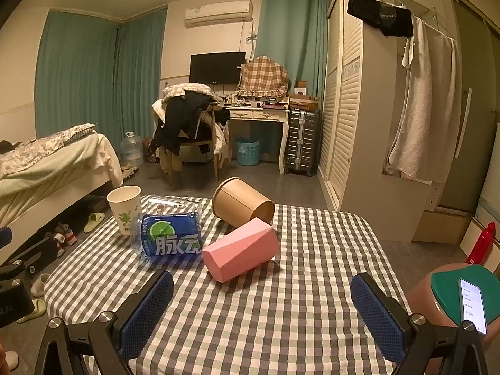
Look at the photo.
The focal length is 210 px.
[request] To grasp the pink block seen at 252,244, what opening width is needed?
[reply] Roughly 5.5 cm
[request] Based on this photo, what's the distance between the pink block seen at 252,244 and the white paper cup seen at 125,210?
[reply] Roughly 23.5 cm
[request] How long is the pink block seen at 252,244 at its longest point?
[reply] Roughly 10.3 cm
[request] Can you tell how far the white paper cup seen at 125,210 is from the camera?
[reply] Roughly 31.8 cm
